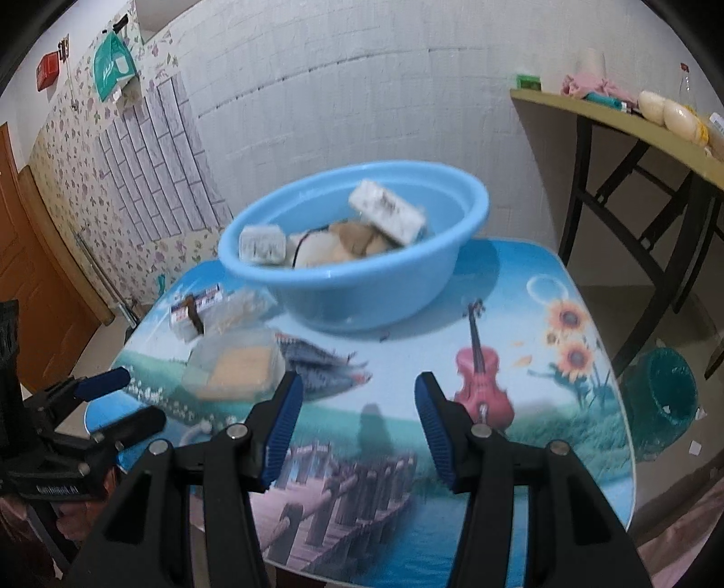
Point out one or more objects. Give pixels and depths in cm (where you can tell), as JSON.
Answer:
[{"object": "box", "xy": [388, 211], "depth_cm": 15.7}, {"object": "basin", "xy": [362, 289]}]

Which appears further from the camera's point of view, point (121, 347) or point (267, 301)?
point (121, 347)

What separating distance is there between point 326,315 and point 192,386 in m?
0.141

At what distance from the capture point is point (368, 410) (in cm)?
18.9

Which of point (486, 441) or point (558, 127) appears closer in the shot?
point (486, 441)

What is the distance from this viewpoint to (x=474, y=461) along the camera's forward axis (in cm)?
6.7

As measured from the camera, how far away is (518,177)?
61.8cm

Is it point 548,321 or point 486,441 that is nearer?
point 486,441

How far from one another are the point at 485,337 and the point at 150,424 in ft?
0.831

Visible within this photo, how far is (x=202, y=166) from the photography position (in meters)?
0.726

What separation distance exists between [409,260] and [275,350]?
0.152 meters

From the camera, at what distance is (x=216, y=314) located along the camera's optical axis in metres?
0.258

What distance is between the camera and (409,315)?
231 millimetres

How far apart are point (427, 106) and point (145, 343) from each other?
0.757 m

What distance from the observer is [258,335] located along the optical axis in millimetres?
264

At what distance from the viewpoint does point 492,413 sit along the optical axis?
16.5 centimetres

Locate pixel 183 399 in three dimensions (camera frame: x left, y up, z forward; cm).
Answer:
(17.1, -9.2, 22.1)

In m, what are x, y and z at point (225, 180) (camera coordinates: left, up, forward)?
(0.433, 0.405, 0.759)
